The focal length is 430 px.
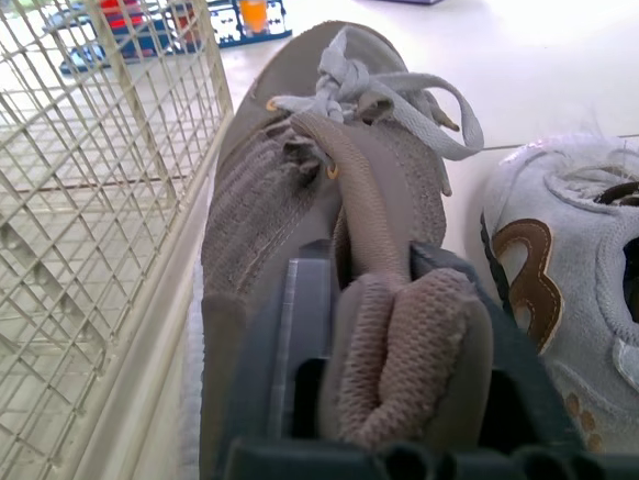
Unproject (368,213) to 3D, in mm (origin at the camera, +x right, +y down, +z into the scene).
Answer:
(10, -6, 88)

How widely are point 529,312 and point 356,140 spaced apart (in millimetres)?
79

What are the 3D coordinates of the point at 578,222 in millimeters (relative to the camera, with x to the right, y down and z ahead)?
(85, -6, 141)

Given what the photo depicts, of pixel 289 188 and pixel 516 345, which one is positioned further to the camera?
pixel 289 188

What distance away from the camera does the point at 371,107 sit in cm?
13.5

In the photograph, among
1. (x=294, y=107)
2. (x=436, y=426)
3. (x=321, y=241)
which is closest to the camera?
(x=436, y=426)

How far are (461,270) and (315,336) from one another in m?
0.030

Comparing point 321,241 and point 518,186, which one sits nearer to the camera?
point 321,241

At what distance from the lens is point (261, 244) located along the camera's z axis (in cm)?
11.2

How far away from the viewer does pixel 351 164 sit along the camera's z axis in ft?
0.328

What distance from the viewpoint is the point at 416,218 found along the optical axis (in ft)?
0.357

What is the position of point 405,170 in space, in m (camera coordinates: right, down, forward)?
(0.024, -0.020, 0.124)

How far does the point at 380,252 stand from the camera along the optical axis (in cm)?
8.1

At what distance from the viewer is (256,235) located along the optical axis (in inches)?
4.49

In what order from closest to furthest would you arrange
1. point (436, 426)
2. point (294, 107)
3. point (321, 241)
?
point (436, 426), point (321, 241), point (294, 107)

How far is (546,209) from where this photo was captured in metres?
0.156

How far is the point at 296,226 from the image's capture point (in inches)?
4.21

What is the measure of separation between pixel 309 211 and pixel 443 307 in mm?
53

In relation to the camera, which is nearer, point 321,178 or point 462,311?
point 462,311

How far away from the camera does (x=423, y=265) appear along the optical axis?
79mm

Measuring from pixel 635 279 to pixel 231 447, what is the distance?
5.03 inches

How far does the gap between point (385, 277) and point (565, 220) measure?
0.103m
